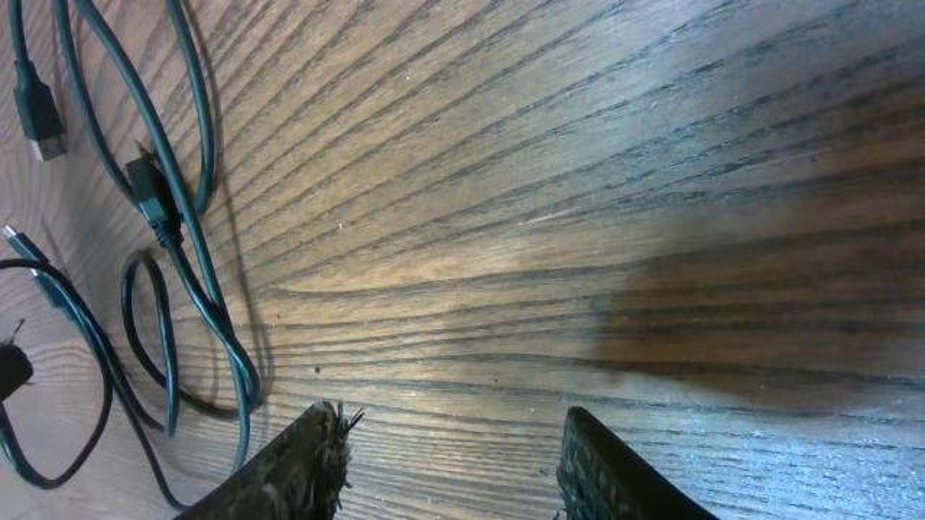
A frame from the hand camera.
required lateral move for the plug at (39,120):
left
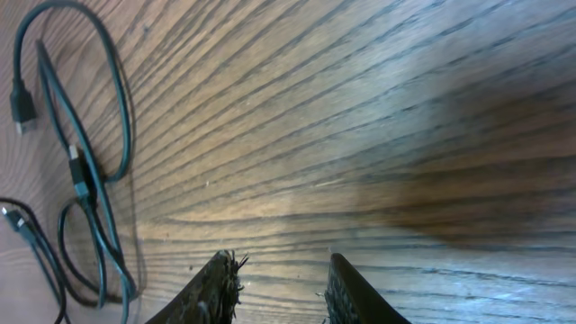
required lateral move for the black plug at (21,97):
left
